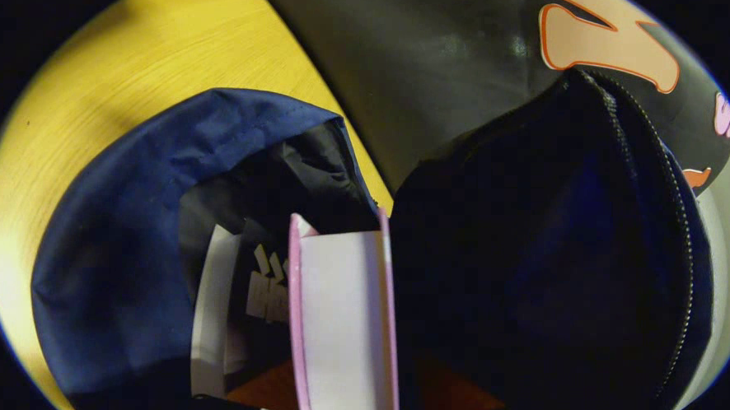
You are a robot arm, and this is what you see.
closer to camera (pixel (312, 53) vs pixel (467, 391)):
pixel (467, 391)
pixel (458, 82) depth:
337 mm
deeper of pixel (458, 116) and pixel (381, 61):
pixel (458, 116)
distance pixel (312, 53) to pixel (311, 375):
418 mm
